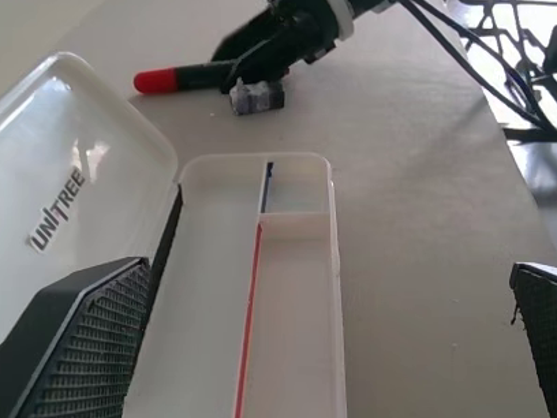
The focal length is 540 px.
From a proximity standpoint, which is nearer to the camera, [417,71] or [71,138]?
[71,138]

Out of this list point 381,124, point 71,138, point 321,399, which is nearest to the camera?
point 321,399

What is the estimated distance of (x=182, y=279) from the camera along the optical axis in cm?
25.9

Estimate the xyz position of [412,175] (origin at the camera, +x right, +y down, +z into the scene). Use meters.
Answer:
(0.083, -0.020, 0.331)

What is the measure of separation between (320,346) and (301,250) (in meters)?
0.062

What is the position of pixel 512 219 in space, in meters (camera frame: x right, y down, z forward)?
(0.129, 0.006, 0.293)

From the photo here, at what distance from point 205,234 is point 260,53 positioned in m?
0.185

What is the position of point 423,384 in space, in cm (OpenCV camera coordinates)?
(5.7, 6.9, 20.5)

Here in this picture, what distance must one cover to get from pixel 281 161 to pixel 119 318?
0.808ft

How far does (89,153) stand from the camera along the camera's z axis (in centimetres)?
26.4

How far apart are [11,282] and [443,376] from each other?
6.55 inches

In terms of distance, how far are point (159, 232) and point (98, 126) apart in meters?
0.062

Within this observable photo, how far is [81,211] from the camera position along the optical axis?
24.2cm

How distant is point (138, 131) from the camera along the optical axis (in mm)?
304

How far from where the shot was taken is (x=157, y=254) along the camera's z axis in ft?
0.874

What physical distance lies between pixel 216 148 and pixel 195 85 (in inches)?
3.68

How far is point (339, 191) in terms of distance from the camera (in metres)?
0.319

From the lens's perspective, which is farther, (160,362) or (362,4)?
(362,4)

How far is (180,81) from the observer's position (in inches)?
17.11

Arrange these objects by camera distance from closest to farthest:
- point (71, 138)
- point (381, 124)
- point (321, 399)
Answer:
point (321, 399)
point (71, 138)
point (381, 124)

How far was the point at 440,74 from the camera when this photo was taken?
1.476 ft

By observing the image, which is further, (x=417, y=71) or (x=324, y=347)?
(x=417, y=71)

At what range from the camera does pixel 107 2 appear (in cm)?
64.0
